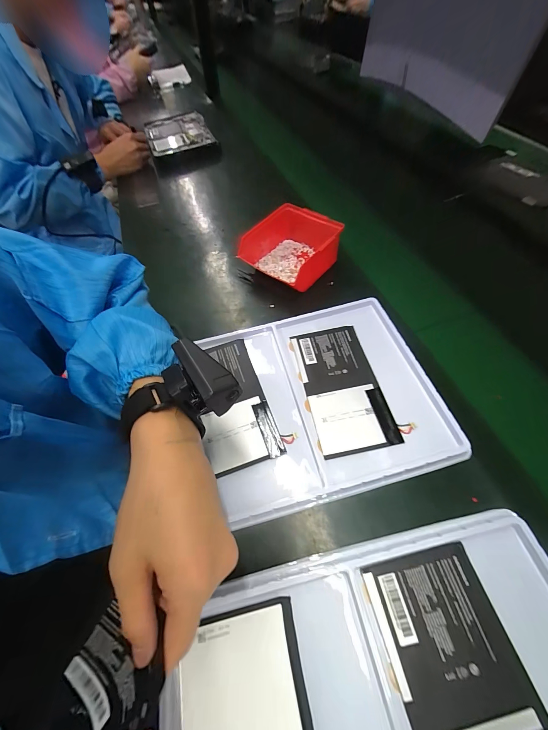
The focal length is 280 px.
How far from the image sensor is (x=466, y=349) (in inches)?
18.21

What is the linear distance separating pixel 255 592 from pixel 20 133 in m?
0.913

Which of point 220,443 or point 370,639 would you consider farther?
point 220,443

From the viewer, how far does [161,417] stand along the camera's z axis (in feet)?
0.703

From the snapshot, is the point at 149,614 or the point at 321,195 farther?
the point at 321,195

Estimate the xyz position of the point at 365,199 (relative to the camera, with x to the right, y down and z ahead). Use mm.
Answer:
(329, -596, 1015)

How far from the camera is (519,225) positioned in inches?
26.01

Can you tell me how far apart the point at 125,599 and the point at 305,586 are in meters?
0.142

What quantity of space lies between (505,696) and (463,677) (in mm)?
27

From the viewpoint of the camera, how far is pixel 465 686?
0.201m

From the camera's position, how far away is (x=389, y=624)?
0.727 ft

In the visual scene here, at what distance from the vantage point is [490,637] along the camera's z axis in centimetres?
21.3

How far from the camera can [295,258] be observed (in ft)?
1.636

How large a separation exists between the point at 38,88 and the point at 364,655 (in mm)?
1096

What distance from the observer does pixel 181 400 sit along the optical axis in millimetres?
220

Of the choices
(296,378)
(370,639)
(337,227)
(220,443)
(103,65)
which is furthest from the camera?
(103,65)

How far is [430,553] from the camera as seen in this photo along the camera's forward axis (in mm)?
243

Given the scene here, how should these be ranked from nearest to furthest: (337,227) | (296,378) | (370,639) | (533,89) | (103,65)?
(370,639)
(296,378)
(337,227)
(533,89)
(103,65)

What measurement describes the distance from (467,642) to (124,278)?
17.51 inches

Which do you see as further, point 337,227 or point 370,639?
point 337,227

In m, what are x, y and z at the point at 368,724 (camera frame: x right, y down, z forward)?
(0.065, 0.249, 0.194)

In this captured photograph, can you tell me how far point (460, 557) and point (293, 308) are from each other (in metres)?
0.351

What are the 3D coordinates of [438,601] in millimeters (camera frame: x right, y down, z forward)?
(132, 191, 227)
